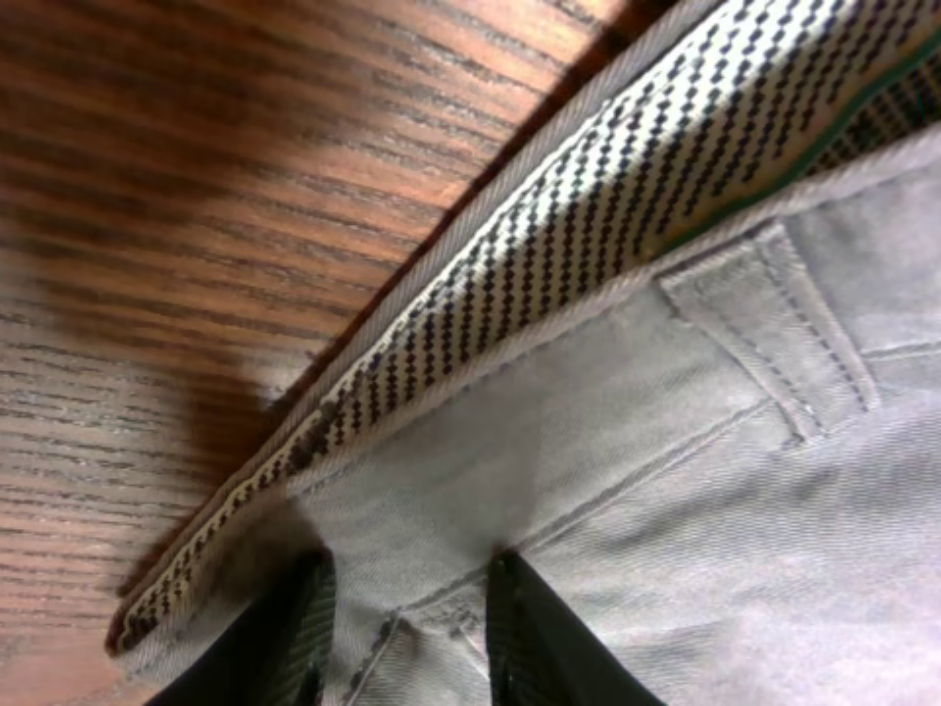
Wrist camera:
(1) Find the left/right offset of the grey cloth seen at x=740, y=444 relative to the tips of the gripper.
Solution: Right 0.052 meters.
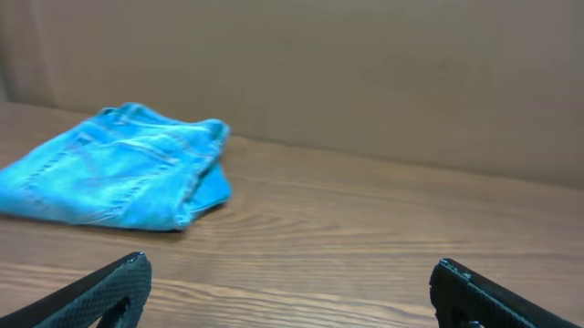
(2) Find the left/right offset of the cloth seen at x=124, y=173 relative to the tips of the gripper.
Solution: Left 0.208 meters.
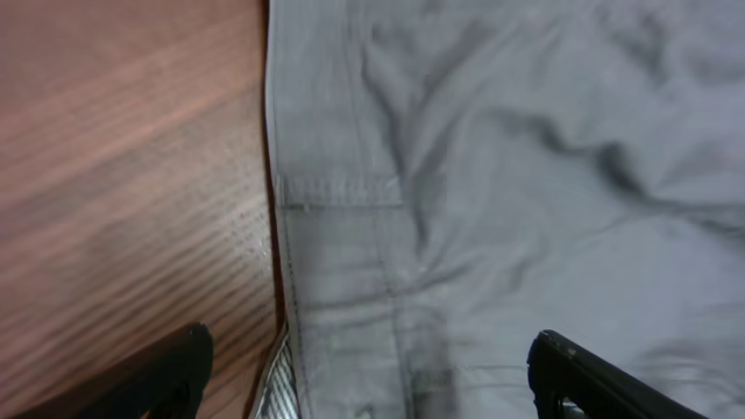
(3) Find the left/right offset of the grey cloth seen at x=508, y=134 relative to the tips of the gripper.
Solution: Right 0.065 meters.
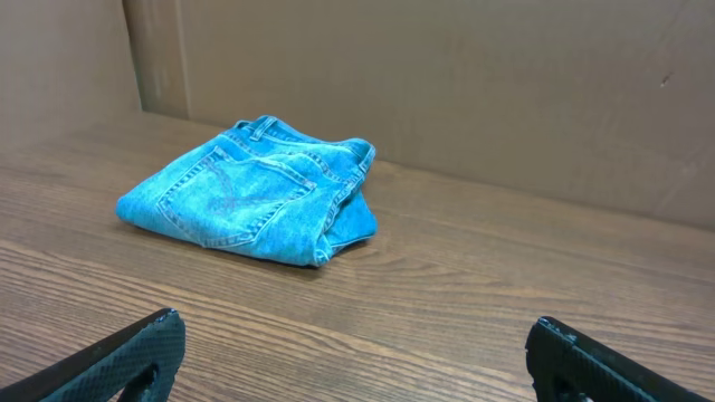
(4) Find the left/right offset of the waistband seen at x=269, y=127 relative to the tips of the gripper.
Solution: Left 0.124 meters.
